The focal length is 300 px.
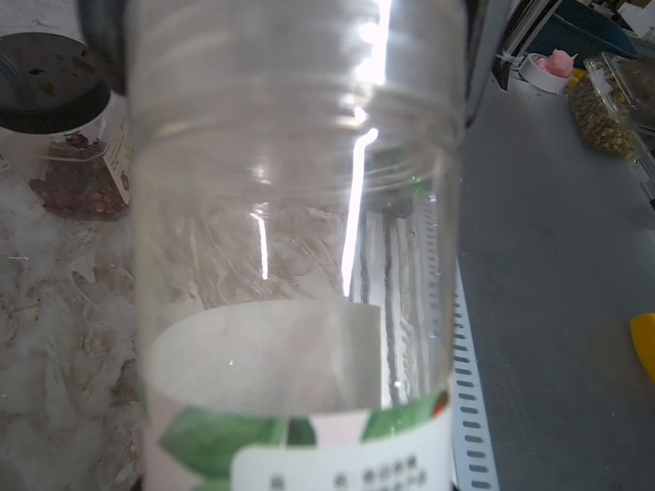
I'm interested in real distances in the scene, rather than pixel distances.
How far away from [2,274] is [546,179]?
0.705 meters

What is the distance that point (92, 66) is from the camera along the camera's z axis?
0.688 ft

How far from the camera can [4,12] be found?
0.376m

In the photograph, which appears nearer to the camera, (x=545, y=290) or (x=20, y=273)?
(x=20, y=273)

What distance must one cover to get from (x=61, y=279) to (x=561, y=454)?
0.479 meters

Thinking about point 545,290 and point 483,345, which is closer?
point 483,345

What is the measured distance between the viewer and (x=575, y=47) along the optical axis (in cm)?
68.1

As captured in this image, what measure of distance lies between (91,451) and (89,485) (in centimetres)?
1.9

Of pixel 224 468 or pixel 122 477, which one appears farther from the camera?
pixel 122 477

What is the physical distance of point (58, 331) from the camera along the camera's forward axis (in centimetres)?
21.7

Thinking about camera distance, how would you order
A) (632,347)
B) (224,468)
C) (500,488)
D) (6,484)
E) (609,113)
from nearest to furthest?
(224,468) → (6,484) → (500,488) → (632,347) → (609,113)

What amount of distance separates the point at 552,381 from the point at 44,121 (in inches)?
19.55

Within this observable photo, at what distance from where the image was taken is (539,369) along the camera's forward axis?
0.339 meters

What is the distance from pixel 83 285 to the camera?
0.240 m

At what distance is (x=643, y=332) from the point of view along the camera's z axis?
0.387 m

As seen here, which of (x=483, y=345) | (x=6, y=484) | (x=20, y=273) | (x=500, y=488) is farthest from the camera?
(x=483, y=345)

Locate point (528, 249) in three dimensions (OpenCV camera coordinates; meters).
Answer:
(0.264, 0.007, 0.433)

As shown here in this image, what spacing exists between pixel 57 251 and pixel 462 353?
1.313ft

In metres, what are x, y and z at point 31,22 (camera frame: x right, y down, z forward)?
(-0.397, -0.280, 0.381)

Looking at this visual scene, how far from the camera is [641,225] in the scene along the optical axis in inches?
21.32

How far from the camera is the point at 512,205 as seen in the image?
473 millimetres

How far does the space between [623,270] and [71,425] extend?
661 mm

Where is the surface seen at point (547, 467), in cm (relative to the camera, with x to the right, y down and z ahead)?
(19.8, 19.0, 28.6)
